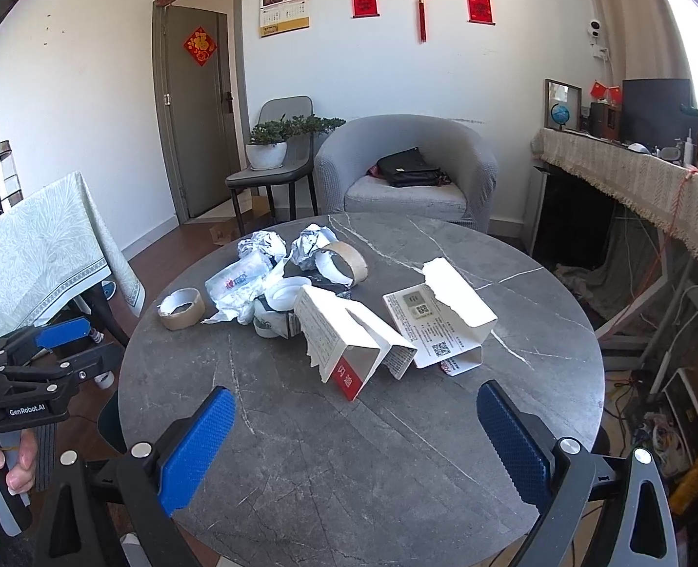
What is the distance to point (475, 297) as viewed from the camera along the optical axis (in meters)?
0.194

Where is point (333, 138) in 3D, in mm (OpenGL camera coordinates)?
(-67, 625, -1180)

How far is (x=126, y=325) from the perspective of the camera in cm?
111.5

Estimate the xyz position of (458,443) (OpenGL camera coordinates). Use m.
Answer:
(0.067, -0.097, -0.155)

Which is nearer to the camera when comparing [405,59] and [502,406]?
[502,406]

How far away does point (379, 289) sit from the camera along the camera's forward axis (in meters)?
0.302

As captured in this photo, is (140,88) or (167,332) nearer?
(167,332)

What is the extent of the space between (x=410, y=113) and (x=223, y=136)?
6.268ft

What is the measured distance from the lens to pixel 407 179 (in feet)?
3.990

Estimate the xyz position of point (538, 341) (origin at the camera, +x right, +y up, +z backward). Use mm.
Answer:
(165, -49, -220)

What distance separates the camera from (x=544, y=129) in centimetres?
118.7

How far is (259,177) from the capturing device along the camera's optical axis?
1352 millimetres

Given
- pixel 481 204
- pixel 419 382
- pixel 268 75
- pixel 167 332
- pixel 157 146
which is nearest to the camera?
pixel 419 382

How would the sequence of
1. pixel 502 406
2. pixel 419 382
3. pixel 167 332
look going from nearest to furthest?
pixel 502 406 → pixel 419 382 → pixel 167 332

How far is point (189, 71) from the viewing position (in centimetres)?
181.3

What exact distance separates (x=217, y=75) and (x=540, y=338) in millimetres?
3099

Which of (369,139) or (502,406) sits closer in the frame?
(502,406)

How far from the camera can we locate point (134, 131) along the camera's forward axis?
158.1 centimetres

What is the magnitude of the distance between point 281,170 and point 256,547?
1480 millimetres

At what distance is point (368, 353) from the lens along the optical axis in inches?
7.31

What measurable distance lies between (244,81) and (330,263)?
1869 millimetres

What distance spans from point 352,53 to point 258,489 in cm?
182.7

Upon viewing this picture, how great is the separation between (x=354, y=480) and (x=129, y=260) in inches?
90.69
